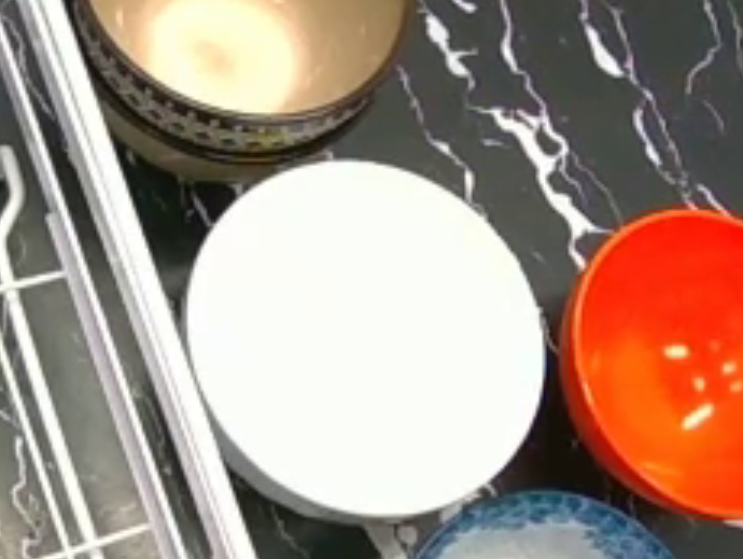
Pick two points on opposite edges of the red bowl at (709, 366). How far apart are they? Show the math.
Actual size ≈ 10.9 cm
Edge pixels: (707, 211), (707, 515)
Size in the image = 515 − 211 = 304 px
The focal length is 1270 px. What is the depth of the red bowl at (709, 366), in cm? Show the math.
Distance = focal length × actual size / size in the image = 1270 × 10.9 / 304 = 45.5 cm
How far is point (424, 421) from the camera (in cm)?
39.5
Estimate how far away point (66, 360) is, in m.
0.43
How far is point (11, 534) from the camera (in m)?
0.41
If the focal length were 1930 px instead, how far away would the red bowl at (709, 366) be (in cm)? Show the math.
Distance = focal length × actual size / size in the image = 1930 × 10.9 / 304 = 69.2 cm
